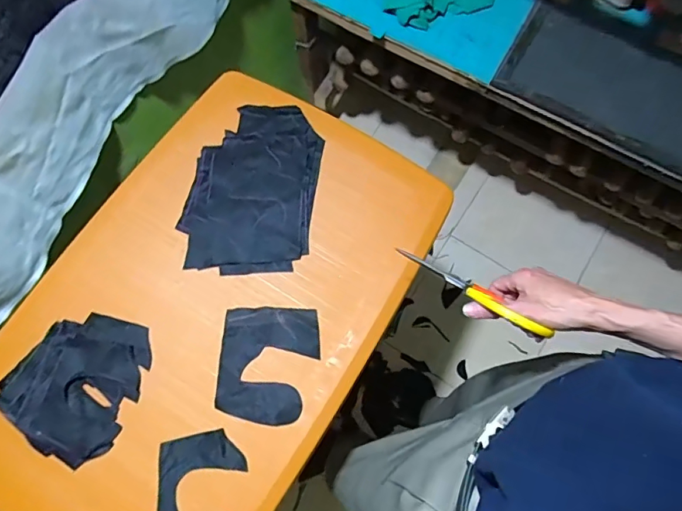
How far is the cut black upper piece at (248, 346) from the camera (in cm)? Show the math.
Edge pixels: (267, 306), (267, 425)
Physical size ≈ 17.2 cm
Size in pixels = 425 - 306 = 119 px
Focal length ≈ 470 px
Distance = focal length * physical size / size in pixels = 470 * 17.2 / 119 = 67.9 cm
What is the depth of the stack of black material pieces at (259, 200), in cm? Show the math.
Edge pixels: (247, 105), (247, 274)
Physical size ≈ 27.8 cm
Size in pixels = 274 - 105 = 169 px
Distance = focal length * physical size / size in pixels = 470 * 27.8 / 169 = 77.3 cm
